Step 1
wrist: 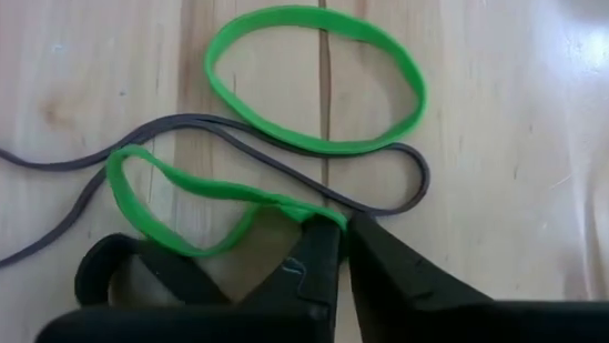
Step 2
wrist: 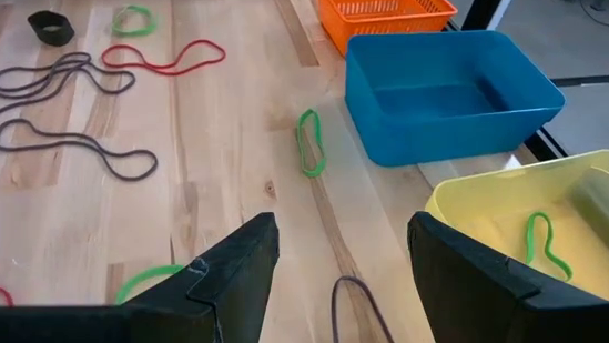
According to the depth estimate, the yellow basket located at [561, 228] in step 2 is 0.31 m from the camera.
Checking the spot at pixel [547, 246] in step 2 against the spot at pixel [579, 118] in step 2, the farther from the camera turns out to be the spot at pixel [579, 118] in step 2.
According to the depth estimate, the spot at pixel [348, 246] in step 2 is 0.29 m from the camera.
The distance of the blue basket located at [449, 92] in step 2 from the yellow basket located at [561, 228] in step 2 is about 0.19 m.
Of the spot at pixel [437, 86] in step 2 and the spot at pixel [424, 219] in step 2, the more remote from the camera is the spot at pixel [437, 86] in step 2.
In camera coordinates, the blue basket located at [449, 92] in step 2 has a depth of 0.41 m.
